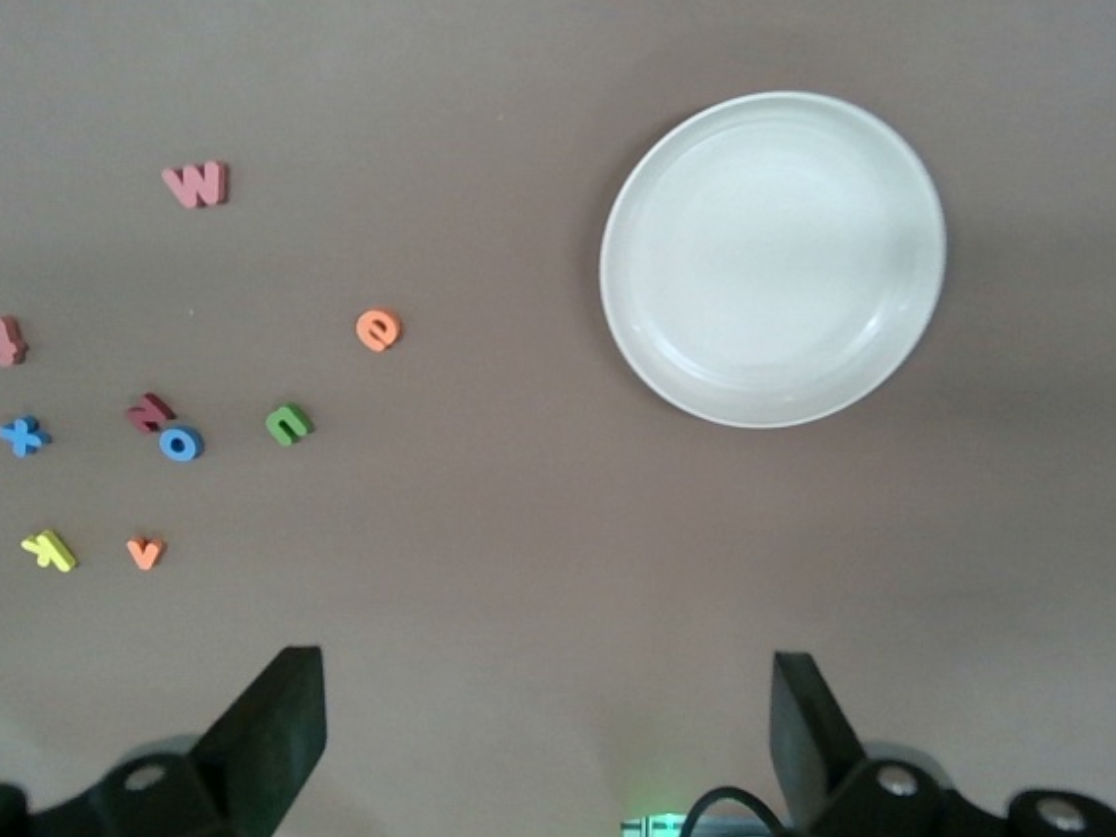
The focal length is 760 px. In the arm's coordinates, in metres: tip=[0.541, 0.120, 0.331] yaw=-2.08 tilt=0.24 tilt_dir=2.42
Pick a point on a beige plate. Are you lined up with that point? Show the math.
Beige plate: at (772, 260)
Spot straight below the gripper: (607, 309)
Gap right in the picture ≈ 0.099 m
Gap up in the picture ≈ 0.026 m
Picture right, in the arm's axes = (cos(yaw), sin(yaw)) = (cos(-2.08), sin(-2.08)) = (-0.487, -0.873)
Picture up, in the arm's axes = (-sin(yaw), cos(yaw)) = (0.873, -0.487)
Move = gap right * picture right + gap up * picture up = 0.099 * (-0.487, -0.873) + 0.026 * (0.873, -0.487) = (-0.026, -0.099) m
New position = tip + move = (0.541, 0.120) + (-0.026, -0.099) = (0.515, 0.021) m
Distance to move = sqrt((-0.026)^2 + (-0.099)^2) = 0.102 m
Lined up (within 0.02 m)? 0.102 >= 0.02, so no
